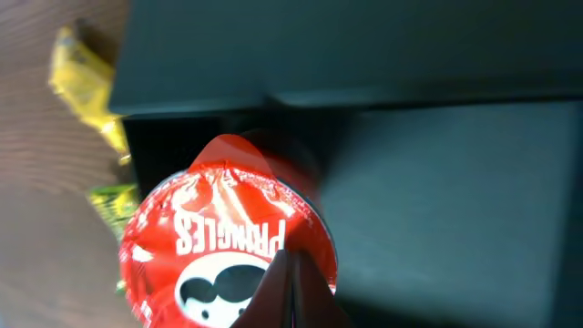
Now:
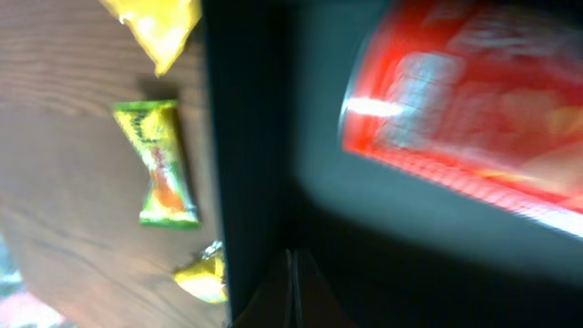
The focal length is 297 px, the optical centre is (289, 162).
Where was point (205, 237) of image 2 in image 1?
hidden
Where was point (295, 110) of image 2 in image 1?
hidden
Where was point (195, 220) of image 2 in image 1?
hidden
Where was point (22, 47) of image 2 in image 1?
[13, 138]
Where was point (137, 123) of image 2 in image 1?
[108, 204]
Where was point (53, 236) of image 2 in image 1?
[42, 306]
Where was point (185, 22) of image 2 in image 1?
hidden
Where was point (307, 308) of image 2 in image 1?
on the gripper
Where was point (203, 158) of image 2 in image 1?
hidden
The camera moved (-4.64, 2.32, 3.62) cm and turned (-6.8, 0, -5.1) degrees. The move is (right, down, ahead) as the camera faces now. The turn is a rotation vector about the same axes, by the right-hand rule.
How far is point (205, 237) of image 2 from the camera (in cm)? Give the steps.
In image 1: hidden, so can't triangulate
Estimated depth ≈ 28.2 cm
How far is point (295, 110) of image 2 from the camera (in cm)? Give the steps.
In image 1: hidden, so can't triangulate
Estimated depth ≈ 18.6 cm
